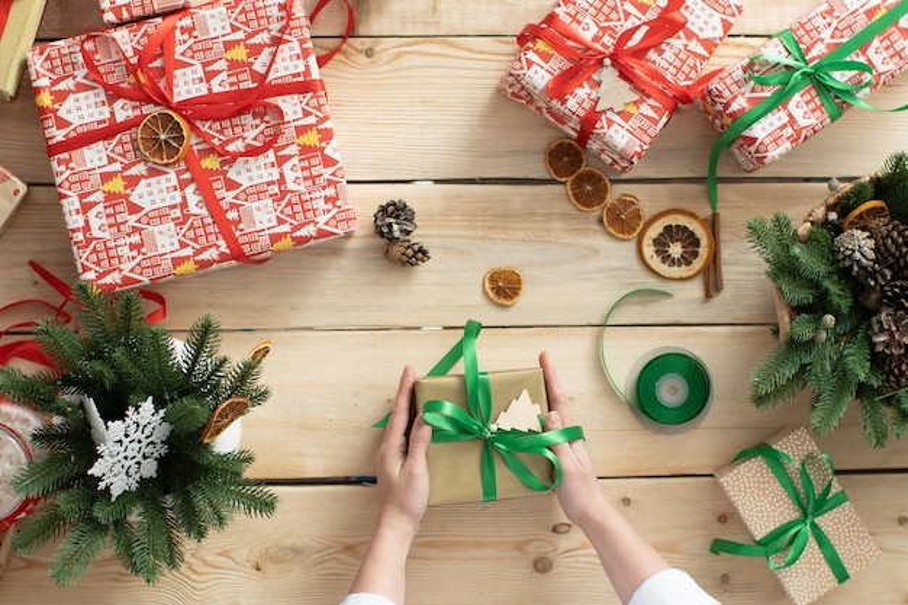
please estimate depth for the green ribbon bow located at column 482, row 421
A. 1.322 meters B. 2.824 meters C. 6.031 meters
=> A
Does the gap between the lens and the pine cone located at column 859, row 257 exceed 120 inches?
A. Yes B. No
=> B
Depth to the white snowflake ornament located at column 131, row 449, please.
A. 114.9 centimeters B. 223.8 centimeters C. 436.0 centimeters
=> A
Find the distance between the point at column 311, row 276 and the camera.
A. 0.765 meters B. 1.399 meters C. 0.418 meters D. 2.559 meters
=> B
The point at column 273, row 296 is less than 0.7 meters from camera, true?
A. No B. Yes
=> A
